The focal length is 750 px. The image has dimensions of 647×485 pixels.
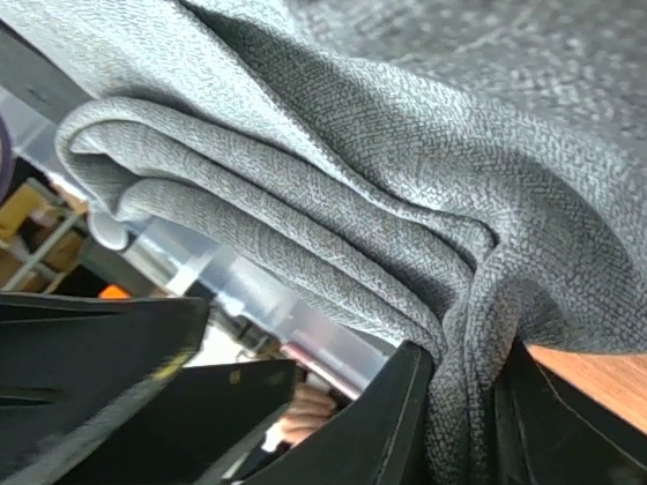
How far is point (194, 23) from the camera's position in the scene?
5.87 inches

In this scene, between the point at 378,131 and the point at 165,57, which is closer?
the point at 378,131

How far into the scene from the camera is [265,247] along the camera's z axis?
0.177 metres

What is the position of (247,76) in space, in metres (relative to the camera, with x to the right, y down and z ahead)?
(-0.013, -0.031, 0.147)

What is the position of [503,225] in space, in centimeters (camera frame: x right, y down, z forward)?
(3.0, -0.3, 12.0)

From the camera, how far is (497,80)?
0.296ft

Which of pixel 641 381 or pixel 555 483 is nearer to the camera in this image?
pixel 555 483

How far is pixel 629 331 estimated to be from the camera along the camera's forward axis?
117mm

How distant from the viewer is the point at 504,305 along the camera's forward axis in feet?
0.404

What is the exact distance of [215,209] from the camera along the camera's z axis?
0.189m

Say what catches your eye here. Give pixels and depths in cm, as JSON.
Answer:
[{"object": "napkin", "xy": [565, 105], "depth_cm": 8.6}]

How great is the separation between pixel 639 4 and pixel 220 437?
0.182 m

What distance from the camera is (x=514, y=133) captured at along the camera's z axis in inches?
4.22

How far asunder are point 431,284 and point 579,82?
0.254ft

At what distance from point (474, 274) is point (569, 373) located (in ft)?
0.300

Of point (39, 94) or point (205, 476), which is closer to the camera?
point (205, 476)

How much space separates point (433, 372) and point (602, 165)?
0.047m

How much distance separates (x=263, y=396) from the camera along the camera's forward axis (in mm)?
221
